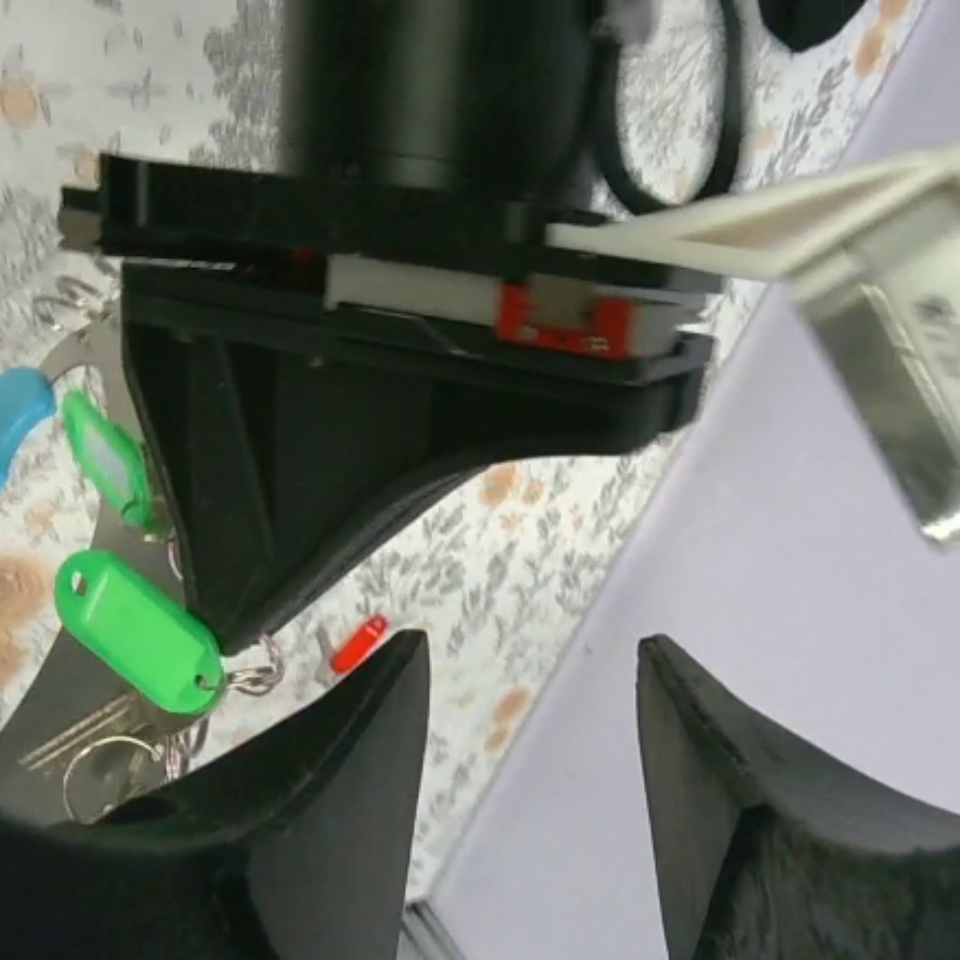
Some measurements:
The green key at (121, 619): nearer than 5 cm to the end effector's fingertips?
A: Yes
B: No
B: No
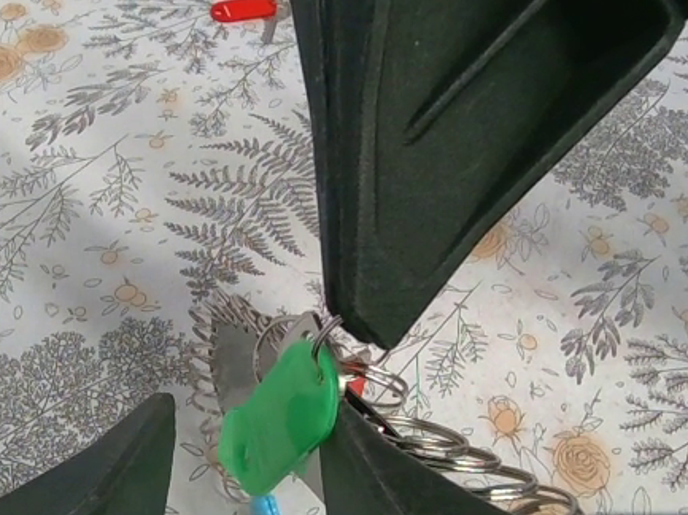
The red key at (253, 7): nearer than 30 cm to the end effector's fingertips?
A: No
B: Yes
A: No
